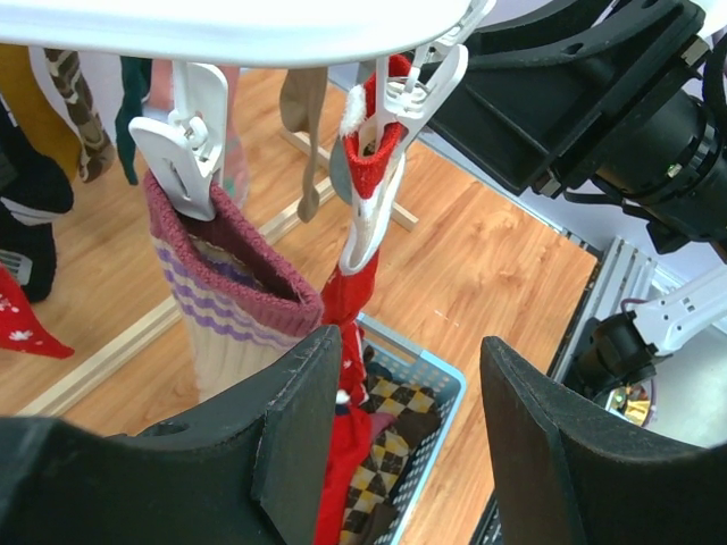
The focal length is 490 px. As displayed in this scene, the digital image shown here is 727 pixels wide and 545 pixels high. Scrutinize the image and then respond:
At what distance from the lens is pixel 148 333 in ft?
1.93

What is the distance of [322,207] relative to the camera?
2.519 feet

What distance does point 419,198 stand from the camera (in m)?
0.83

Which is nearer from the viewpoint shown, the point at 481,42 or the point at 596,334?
the point at 481,42

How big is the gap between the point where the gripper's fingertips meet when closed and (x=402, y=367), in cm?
46.9

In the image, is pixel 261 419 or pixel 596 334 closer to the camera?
pixel 261 419

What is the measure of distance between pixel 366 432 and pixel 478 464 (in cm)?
17.5

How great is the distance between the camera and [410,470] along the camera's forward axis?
21.57 inches

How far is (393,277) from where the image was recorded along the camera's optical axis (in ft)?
2.39

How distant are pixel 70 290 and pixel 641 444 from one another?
67.7 centimetres

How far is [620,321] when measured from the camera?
1.946 feet

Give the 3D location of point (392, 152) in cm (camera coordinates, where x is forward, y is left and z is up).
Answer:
(16.7, -1.0, 4.1)

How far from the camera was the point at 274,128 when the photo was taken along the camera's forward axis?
83.8 cm

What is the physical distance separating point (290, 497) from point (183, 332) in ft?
1.86

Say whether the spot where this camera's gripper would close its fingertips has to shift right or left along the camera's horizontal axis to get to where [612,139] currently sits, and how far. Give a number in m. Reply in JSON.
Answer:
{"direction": "right", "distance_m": 0.097}

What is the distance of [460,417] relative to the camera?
0.63 meters

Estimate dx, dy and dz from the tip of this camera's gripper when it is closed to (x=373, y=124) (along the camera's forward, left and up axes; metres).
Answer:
(0.012, 0.010, 0.068)

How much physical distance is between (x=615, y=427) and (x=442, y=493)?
0.55 meters

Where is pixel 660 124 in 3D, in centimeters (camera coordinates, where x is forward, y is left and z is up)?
(21.2, -13.6, 6.8)

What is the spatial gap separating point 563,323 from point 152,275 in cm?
59.7

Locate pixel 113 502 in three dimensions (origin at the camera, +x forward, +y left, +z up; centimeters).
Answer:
(4.5, 2.2, -2.0)

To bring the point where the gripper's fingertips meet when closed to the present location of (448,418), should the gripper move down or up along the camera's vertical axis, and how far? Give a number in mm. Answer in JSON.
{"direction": "down", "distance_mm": 142}

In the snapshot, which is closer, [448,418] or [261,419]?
[261,419]

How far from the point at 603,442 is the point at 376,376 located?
1.847 feet

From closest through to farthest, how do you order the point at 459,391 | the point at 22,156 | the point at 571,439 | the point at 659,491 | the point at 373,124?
the point at 659,491
the point at 571,439
the point at 373,124
the point at 22,156
the point at 459,391

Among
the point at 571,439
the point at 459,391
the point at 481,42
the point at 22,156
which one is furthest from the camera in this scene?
the point at 459,391

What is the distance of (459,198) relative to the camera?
84.8cm
